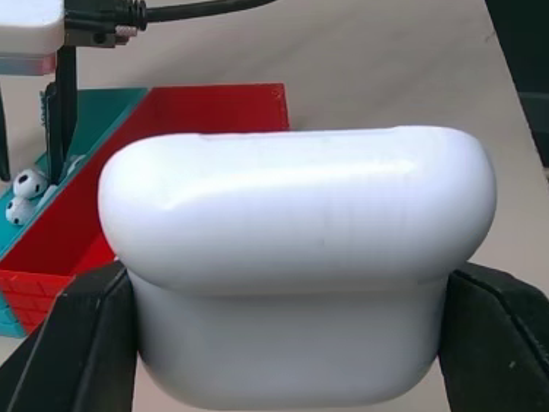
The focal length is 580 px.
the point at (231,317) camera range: 0.084 meters.
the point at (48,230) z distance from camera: 0.223 meters.
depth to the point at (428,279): 0.078 meters.
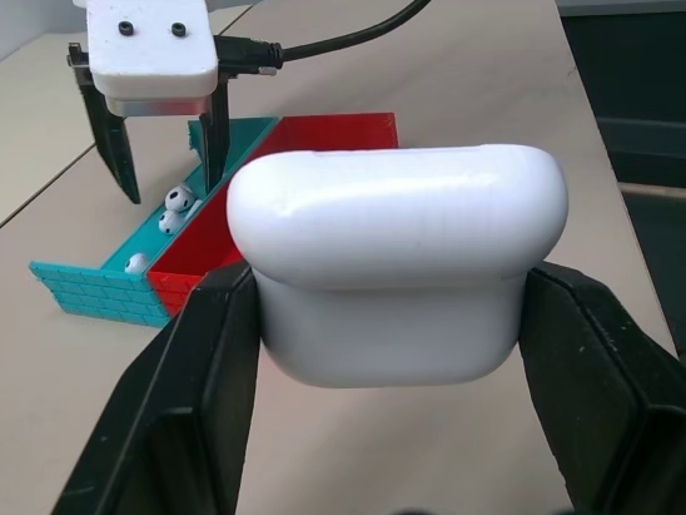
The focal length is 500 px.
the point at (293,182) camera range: 0.073 meters.
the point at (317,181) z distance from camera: 0.073 meters.
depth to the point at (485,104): 0.334 meters.
